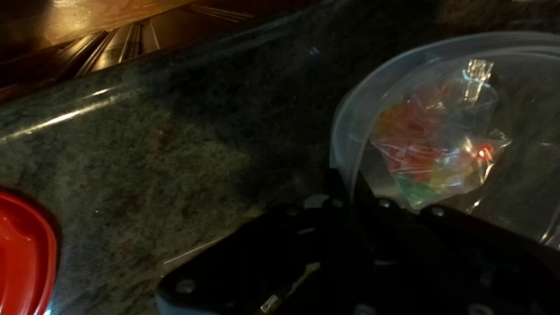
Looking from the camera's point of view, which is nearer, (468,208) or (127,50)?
(468,208)

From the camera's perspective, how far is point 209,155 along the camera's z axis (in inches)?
9.32

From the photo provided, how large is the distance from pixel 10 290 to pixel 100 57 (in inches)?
12.48

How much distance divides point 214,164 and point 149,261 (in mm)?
97

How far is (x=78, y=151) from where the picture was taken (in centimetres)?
20.3

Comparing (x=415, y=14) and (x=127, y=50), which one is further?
(x=127, y=50)

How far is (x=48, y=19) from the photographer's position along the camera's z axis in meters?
0.899

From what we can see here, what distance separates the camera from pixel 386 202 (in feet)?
0.423

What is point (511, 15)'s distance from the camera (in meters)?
0.287

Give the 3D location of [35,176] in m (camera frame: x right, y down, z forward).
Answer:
(-0.154, 0.011, 0.200)

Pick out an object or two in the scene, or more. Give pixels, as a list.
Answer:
- clear plastic bag [433,153]

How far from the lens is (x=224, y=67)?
21.4 cm

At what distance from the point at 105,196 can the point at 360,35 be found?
0.216m

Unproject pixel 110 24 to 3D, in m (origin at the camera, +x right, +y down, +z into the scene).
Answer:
(-0.505, -0.396, 0.945)

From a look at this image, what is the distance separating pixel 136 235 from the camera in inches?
9.56

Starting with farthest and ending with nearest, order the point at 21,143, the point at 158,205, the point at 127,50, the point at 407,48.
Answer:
the point at 127,50, the point at 407,48, the point at 158,205, the point at 21,143

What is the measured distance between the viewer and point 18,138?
18.8 cm

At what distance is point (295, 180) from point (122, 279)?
16.0cm
